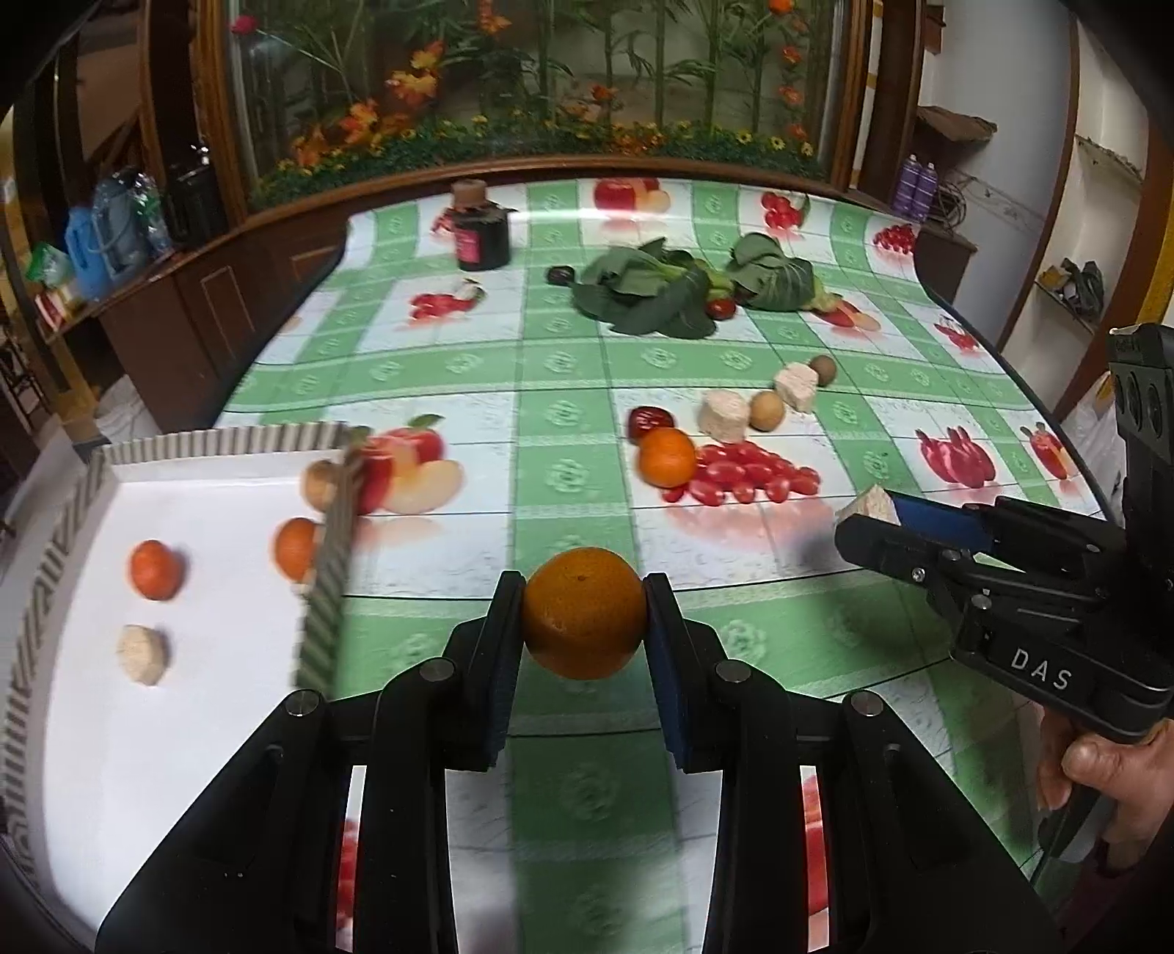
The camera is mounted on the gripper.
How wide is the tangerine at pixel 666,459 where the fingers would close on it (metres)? Approximately 0.029 metres.
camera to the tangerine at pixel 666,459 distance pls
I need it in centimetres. Depth: 21.7 centimetres.
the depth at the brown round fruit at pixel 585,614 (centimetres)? Approximately 10.2 centimetres.
